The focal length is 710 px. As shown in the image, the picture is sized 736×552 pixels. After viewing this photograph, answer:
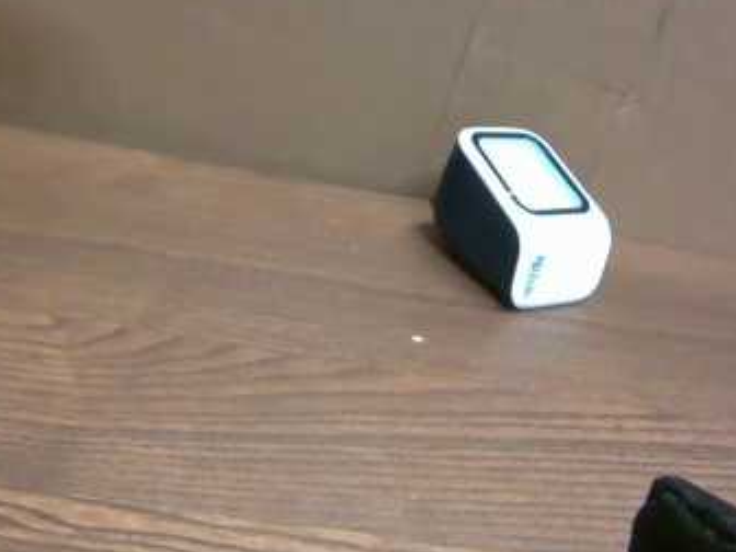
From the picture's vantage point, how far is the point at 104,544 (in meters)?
0.27

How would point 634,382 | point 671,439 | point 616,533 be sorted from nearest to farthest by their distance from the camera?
point 616,533
point 671,439
point 634,382

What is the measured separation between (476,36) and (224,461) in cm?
41.4

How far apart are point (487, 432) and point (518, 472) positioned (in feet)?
0.09

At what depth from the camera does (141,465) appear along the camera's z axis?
12.01 inches

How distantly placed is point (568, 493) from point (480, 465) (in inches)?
1.74

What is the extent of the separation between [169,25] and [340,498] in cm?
40.9

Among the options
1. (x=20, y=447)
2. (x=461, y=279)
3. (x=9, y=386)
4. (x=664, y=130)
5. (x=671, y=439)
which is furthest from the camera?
(x=664, y=130)

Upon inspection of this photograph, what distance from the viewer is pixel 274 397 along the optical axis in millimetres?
370

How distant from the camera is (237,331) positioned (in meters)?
0.41

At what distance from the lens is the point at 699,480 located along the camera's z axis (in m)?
0.41

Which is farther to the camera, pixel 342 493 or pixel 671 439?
pixel 671 439

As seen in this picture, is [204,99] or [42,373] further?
[204,99]

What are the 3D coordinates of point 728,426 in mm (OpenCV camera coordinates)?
(213, 90, 465)

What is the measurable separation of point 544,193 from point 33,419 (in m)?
0.37

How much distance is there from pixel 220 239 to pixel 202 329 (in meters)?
0.11

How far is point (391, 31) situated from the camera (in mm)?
580

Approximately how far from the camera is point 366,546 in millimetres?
306

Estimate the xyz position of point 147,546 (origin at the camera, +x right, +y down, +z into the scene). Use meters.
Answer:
(-0.087, 0.107, 0.273)

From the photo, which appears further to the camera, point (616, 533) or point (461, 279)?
point (461, 279)

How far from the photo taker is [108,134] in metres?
0.60

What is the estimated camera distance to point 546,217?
1.666 feet

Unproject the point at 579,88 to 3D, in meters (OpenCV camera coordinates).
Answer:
(0.172, -0.156, 0.623)
